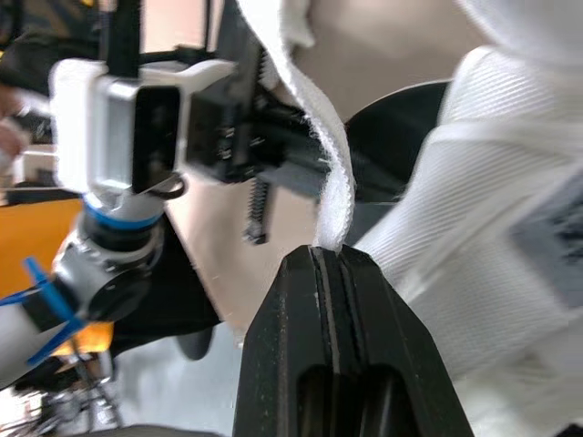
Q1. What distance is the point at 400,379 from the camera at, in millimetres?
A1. 57 millimetres.

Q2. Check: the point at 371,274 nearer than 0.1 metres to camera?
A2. Yep.

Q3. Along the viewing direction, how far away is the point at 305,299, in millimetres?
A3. 67 millimetres.

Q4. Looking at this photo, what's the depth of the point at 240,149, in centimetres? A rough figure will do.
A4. 16 centimetres.

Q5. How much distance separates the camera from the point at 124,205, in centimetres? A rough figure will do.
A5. 25 centimetres.

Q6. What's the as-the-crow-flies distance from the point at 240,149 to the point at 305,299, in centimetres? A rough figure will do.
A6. 11 centimetres.

